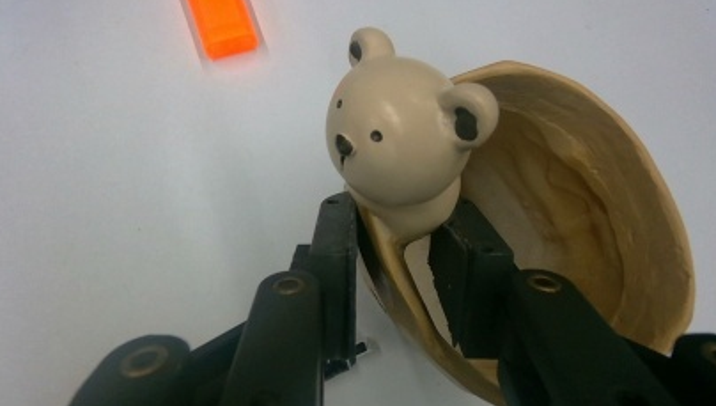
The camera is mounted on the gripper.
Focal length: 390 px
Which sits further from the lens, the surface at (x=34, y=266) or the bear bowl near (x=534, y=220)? surface at (x=34, y=266)
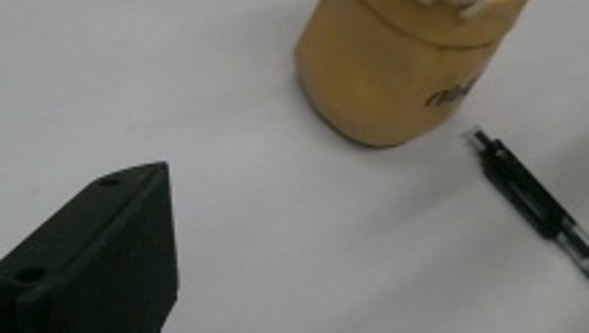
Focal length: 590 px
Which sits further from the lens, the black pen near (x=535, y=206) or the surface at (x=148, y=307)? black pen near (x=535, y=206)
